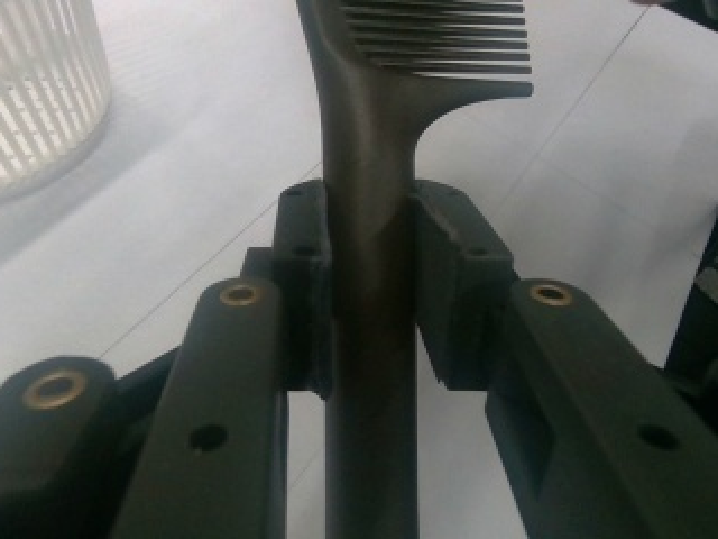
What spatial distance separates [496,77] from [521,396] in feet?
0.208

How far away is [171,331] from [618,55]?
1.244 feet

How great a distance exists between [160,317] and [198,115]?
0.408 feet

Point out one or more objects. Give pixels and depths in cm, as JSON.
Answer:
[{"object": "dark plastic comb", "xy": [371, 144], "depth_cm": 9.3}]

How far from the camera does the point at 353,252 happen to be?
0.097 m

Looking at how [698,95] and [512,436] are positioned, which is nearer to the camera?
[512,436]

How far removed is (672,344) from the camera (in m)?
0.251

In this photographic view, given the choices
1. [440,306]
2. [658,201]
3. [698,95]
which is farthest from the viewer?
[698,95]

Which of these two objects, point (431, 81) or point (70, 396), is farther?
point (431, 81)

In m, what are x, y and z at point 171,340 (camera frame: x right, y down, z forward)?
(-0.080, 0.030, 0.202)

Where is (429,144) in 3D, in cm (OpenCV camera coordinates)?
(4.1, -7.4, 29.1)

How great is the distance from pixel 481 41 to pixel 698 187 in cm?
28.9

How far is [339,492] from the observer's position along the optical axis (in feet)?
0.326

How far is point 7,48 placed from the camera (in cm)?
17.7

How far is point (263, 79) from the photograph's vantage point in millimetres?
294

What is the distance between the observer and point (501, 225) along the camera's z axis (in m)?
0.269

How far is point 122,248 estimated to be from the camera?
0.720 feet

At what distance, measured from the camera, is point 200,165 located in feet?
0.827
